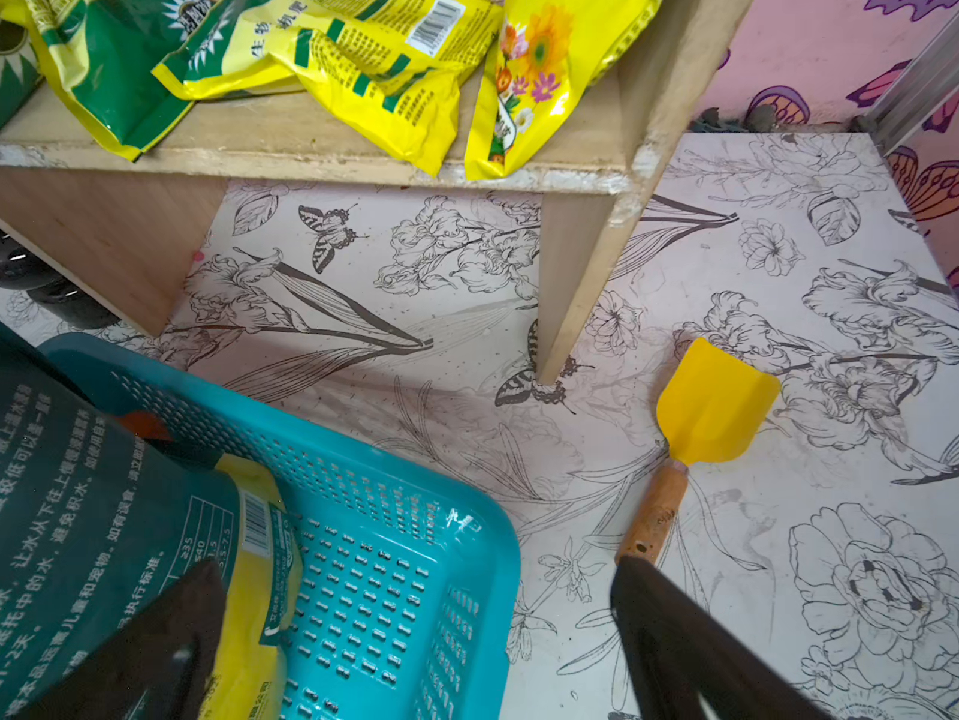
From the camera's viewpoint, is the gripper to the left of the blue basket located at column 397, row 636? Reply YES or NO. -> NO
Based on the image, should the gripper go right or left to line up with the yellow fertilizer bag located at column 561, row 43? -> Right
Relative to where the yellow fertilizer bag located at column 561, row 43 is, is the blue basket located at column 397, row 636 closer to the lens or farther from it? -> Farther
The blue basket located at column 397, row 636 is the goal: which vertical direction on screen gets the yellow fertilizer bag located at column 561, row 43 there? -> Down
